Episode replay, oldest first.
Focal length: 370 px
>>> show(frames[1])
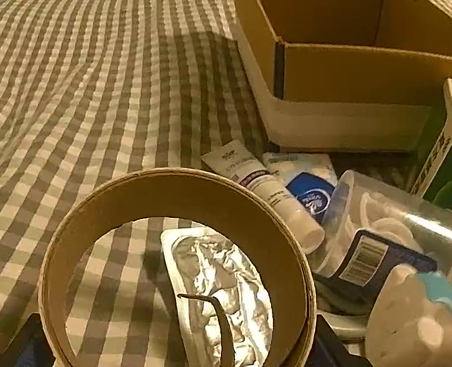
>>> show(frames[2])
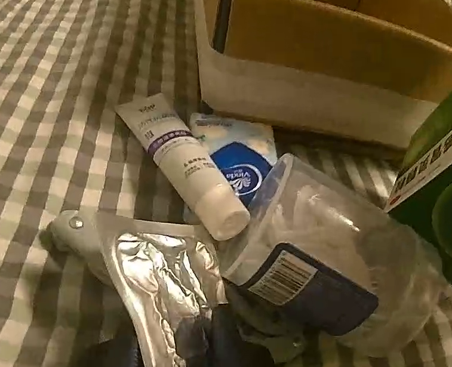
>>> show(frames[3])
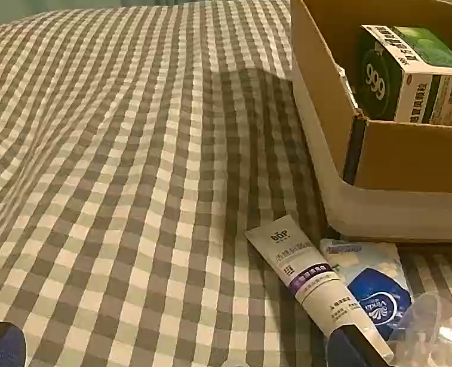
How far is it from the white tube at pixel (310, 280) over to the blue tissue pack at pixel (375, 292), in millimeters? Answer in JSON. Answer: {"value_mm": 41}
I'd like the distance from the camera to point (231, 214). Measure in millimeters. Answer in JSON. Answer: {"value_mm": 236}
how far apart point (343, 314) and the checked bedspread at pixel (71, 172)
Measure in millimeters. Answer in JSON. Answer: {"value_mm": 202}
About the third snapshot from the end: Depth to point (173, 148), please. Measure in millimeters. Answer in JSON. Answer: {"value_mm": 276}
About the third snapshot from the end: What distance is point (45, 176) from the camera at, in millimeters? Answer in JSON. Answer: {"value_mm": 220}
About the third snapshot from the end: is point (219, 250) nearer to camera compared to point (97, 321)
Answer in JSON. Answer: {"value": false}
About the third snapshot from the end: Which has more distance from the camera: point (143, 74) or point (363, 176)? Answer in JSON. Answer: {"value": "point (143, 74)"}
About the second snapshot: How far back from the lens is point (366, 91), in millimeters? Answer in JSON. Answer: {"value_mm": 208}
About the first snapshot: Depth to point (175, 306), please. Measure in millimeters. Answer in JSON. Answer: {"value_mm": 176}
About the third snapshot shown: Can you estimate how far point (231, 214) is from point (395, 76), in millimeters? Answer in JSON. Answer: {"value_mm": 171}
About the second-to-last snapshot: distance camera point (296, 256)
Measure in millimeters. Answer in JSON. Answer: {"value_mm": 134}
